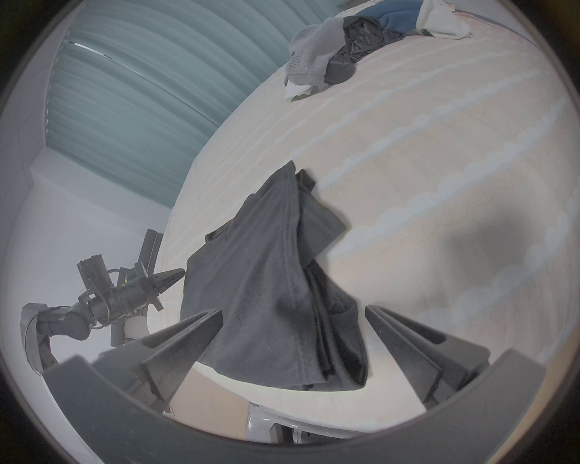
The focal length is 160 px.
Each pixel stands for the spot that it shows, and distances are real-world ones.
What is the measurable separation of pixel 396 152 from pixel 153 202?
9.450ft

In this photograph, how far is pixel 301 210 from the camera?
0.473 ft

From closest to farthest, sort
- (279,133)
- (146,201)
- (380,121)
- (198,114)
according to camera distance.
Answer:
(380,121) → (279,133) → (198,114) → (146,201)

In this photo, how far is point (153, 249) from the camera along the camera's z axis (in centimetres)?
179.7

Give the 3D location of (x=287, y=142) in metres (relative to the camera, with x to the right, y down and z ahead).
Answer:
(-0.003, -0.151, 0.241)

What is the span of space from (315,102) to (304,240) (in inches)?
10.66

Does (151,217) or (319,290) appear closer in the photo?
(319,290)

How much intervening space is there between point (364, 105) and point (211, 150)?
2.741 feet

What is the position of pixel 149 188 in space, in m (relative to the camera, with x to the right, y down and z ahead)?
(-1.998, -0.623, 1.717)

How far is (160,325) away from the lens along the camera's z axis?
0.403m

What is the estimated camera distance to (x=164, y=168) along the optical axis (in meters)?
1.530

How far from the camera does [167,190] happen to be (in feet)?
6.016

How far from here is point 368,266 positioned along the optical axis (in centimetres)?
10.7

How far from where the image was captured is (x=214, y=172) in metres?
0.483

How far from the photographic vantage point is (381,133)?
133mm

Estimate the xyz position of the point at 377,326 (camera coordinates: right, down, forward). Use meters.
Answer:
(0.049, 0.052, 0.072)

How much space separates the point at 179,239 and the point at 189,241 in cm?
15.9

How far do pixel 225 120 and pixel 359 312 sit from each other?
1414mm

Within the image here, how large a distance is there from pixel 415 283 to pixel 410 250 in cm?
2.2

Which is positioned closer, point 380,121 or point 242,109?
point 380,121

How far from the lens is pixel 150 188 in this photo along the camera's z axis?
1.728m

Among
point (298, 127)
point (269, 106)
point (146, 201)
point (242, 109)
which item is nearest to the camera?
point (298, 127)
